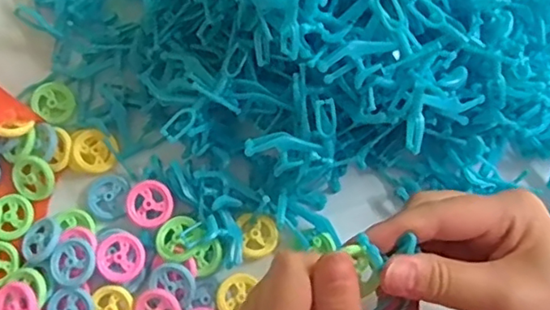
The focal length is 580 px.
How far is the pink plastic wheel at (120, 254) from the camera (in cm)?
36.3
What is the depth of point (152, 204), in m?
0.368
